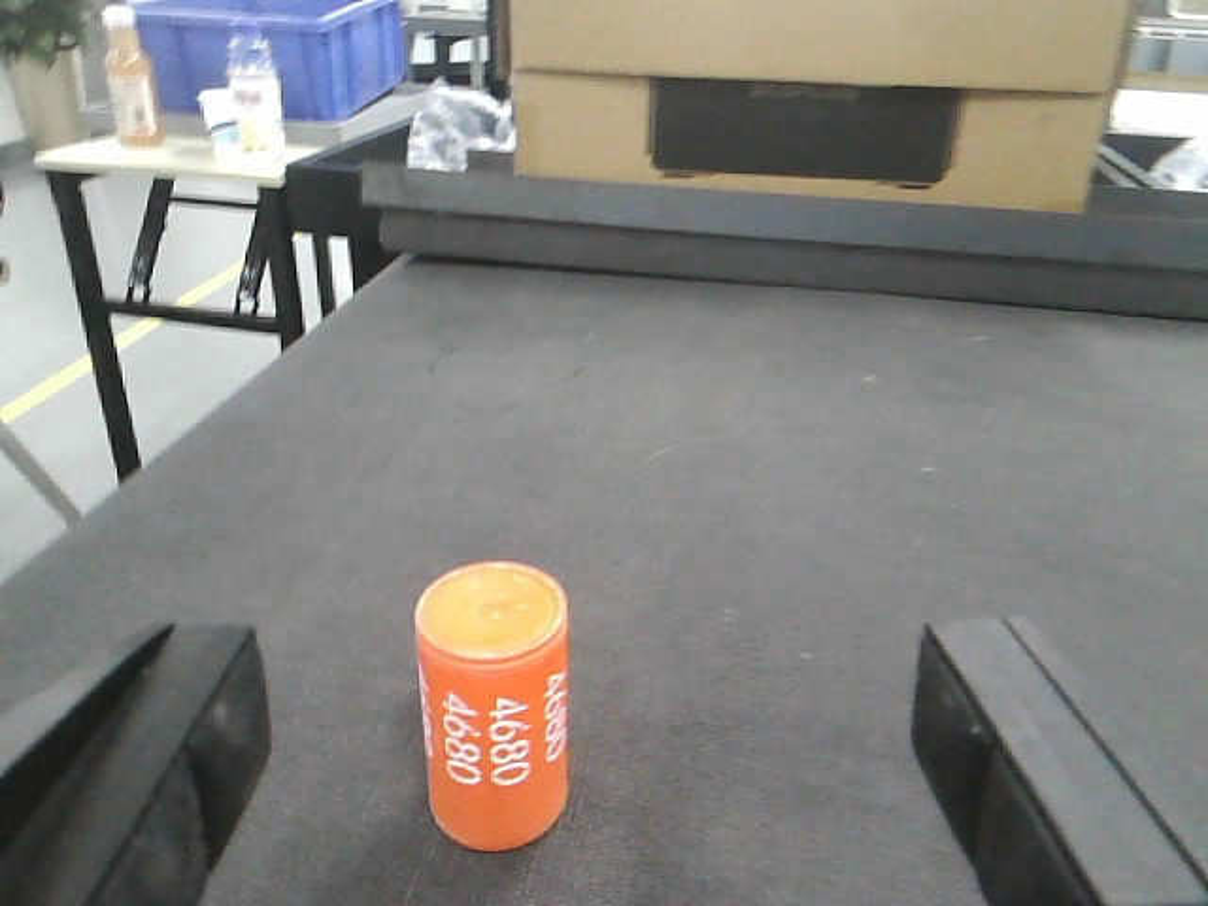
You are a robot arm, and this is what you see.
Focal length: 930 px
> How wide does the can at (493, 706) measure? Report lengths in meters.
0.046 m
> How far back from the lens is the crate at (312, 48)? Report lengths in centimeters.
138.8 cm
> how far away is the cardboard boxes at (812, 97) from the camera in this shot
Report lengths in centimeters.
73.9 cm
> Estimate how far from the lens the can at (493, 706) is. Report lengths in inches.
10.9 in
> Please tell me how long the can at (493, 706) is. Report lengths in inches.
3.6 in
